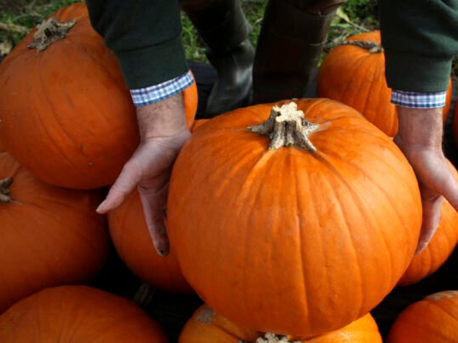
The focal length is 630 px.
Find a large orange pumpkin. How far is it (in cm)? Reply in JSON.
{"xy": [293, 215], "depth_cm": 82.7}
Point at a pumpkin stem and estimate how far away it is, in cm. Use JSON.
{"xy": [286, 128], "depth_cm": 87.2}
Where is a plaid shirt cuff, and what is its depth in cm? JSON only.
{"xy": [161, 90], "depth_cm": 102.3}
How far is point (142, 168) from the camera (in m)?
0.993
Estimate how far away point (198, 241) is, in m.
0.863
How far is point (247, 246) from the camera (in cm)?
83.5
